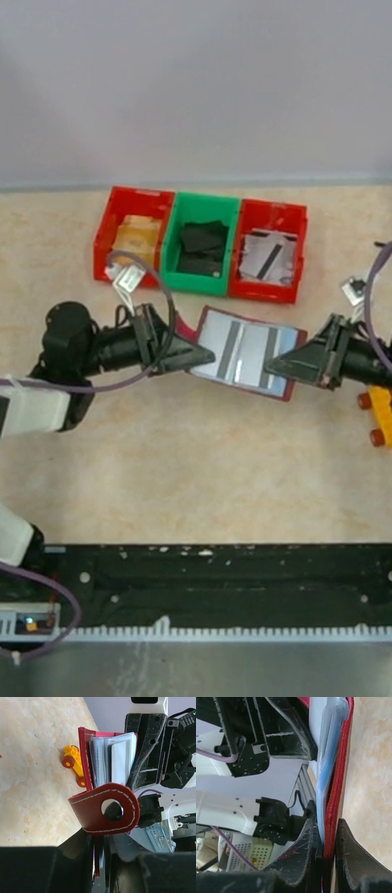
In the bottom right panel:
Input: How far does the spot at (x=351, y=783) lie from the point of view of this shot (mm)?
Output: 477 mm
Input: How far does the spot at (x=382, y=814) lie from the point of view of this shot (mm)?
Output: 357 mm
Input: How far does the spot at (x=207, y=812) lie from the point of view of this shot (mm)?
Output: 498 mm
Input: How far does the red cover near (x=339, y=765) lie from the point of view of this shot (mm)?
Output: 100 mm
Input: How far does the spot at (x=346, y=841) lie from the point of view of this shot (mm)?
Output: 101 mm
